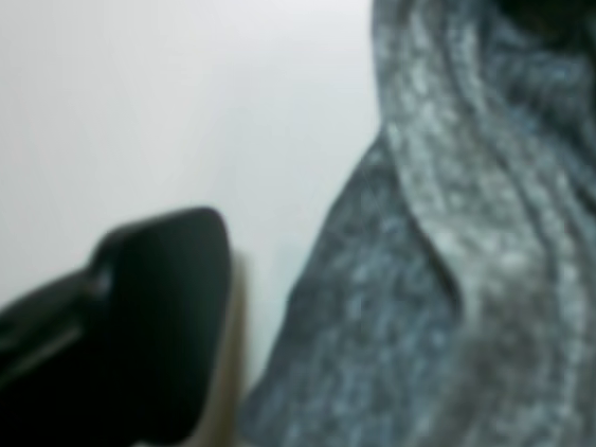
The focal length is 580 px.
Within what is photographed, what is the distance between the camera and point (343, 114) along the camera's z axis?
0.424ft

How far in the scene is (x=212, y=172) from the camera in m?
0.137

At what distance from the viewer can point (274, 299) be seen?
0.135 m

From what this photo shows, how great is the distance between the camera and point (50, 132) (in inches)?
5.74

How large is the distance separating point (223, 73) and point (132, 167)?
0.029 metres

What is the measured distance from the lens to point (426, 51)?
95 millimetres

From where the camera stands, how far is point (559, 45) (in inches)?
3.55

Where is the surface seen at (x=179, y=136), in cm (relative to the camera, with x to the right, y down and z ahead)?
(-2.4, -1.9, 13.9)

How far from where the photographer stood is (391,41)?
3.76 inches

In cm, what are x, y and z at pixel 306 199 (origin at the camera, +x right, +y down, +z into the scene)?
(0.3, -0.5, 13.2)

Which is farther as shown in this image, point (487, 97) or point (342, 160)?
point (342, 160)

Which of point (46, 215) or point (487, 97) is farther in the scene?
point (46, 215)

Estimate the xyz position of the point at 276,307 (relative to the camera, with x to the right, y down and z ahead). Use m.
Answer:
(-0.004, 0.019, 0.135)

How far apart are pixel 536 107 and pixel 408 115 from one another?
0.071ft

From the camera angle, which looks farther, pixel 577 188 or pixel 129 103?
pixel 129 103

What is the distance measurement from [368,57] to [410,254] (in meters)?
0.054

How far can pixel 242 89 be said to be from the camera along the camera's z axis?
13.5cm

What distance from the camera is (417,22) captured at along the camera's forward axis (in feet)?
0.313

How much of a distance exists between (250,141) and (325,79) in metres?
0.021
